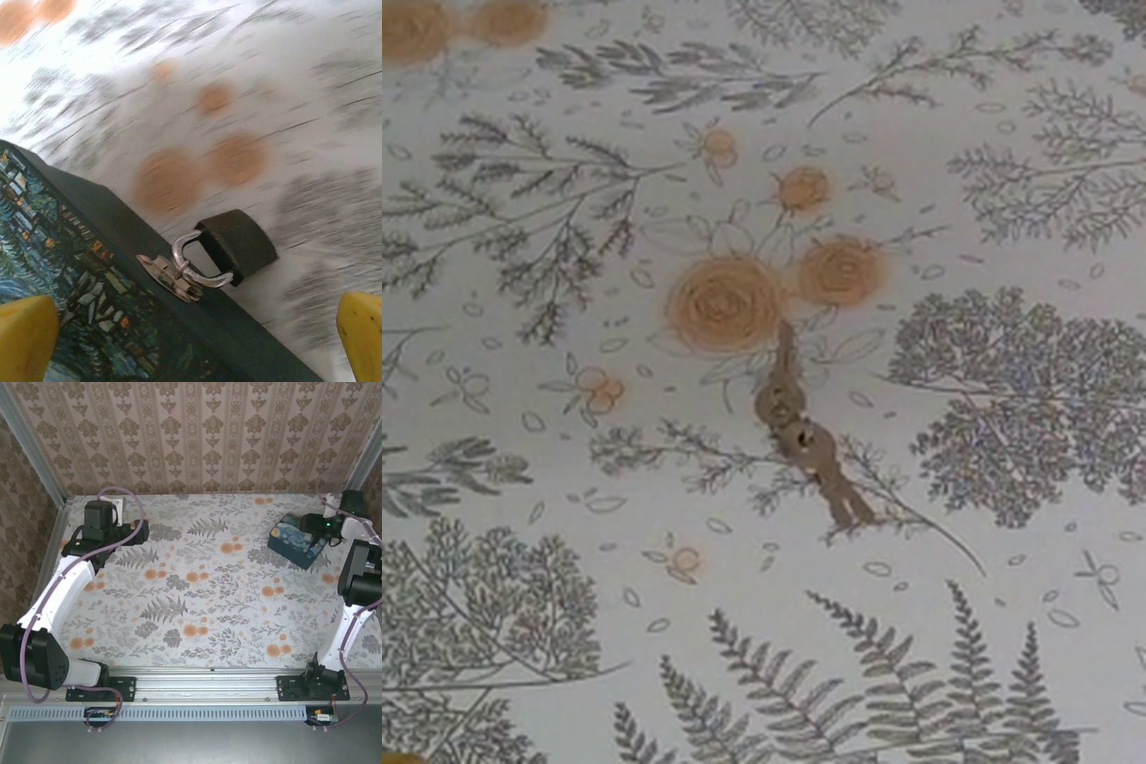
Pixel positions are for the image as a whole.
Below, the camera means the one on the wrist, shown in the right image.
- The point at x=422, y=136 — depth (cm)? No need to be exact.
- 43 centimeters.
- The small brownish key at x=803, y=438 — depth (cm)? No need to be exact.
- 36 centimeters.
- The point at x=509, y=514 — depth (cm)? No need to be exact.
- 36 centimeters.
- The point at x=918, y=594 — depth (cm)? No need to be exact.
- 34 centimeters.
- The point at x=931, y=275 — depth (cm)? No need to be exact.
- 39 centimeters.
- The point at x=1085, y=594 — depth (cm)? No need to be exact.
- 33 centimeters.
